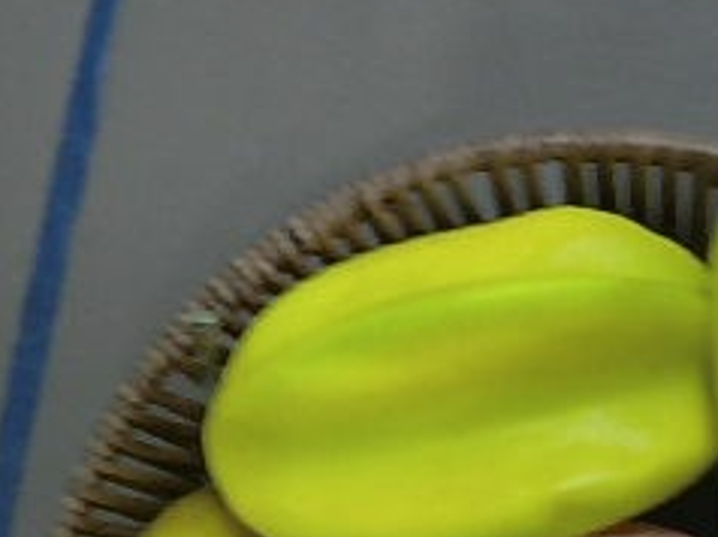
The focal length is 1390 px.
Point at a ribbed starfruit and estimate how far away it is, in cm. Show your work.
Pixel: (484, 390)
Opposite edges: (205, 454), (708, 341)
Span in the image = sqrt((708 - 205)**2 + (454 - 341)**2) = 516 px
Actual span ~ 9.8 cm
Depth = focal length * actual span / span in the image = 1390 * 9.8 / 516 = 26.4 cm
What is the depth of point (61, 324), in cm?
35.1
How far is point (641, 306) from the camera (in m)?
0.248
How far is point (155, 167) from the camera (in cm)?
35.3
